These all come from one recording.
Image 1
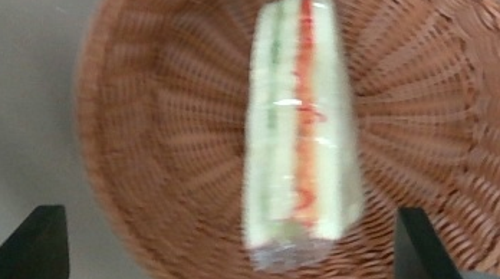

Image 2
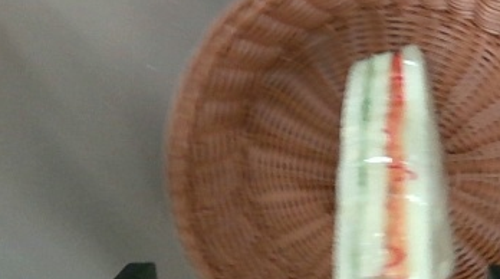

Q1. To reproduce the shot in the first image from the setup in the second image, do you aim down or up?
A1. down

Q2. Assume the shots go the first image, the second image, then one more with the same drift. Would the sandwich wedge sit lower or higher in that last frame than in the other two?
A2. lower

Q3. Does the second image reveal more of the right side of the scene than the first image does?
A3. no

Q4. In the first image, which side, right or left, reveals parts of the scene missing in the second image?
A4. right

